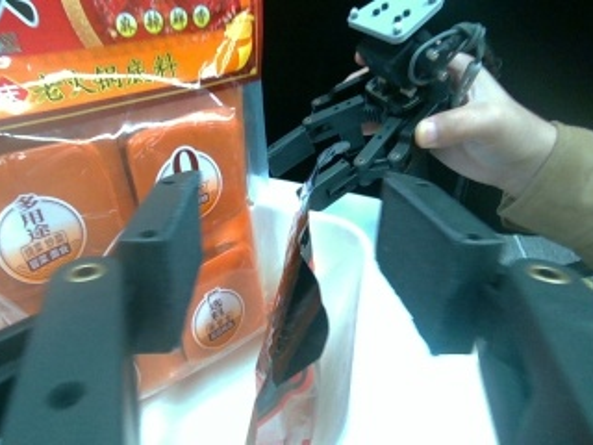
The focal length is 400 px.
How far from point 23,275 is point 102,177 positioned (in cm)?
5.0

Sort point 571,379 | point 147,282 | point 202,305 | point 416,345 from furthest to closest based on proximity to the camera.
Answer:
point 416,345 → point 202,305 → point 147,282 → point 571,379

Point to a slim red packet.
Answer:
(293, 316)

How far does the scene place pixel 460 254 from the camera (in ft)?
0.270

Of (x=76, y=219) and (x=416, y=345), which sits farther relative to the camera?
(x=416, y=345)

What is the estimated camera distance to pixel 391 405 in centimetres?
25.8

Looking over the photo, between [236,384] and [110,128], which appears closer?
[110,128]

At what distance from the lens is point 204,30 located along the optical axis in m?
0.180

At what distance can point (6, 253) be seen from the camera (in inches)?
5.74

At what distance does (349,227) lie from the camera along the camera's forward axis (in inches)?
9.56

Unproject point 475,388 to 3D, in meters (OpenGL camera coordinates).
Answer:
(0.119, -0.112, -0.279)

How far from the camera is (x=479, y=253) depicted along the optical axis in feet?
0.270

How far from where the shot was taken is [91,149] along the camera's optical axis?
0.159 m

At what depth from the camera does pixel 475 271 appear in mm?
84

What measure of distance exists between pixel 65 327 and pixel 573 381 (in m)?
0.073

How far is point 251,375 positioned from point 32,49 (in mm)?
207

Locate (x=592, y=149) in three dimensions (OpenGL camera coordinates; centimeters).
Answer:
(20.9, 5.2, -30.2)

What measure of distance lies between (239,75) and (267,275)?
0.121m
